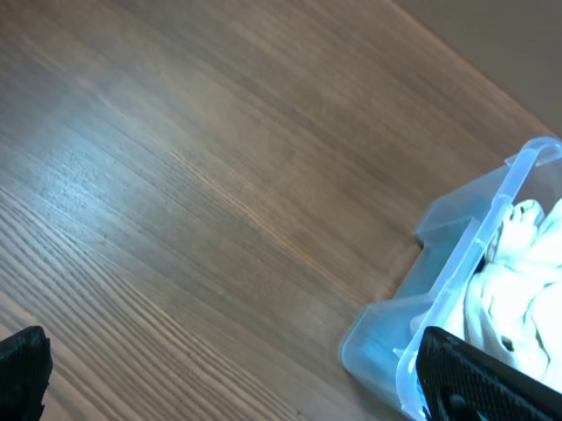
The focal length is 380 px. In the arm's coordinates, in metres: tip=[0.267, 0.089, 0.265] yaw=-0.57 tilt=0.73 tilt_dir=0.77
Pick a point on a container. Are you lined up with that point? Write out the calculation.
Container: pixel (545, 174)
Where the gripper would land if lowered straight down: (173, 318)
Gap right in the picture ≈ 0.328 m
Gap up in the picture ≈ 0.134 m
Picture right, in the arm's axes = (cos(yaw), sin(yaw)) = (cos(-0.57), sin(-0.57)) = (0.842, -0.540)
Picture up, in the arm's axes = (-sin(yaw), cos(yaw)) = (0.540, 0.842)
Move = gap right × picture right + gap up × picture up = 0.328 × (0.842, -0.540) + 0.134 × (0.540, 0.842) = (0.349, -0.064) m
Target = tip + move = (0.267, 0.089) + (0.349, -0.064) = (0.616, 0.025) m
Distance to move = √(0.349² + (-0.064)²) = 0.355 m
Lined up (within 0.02 m)? 0.355 ≥ 0.02, so no
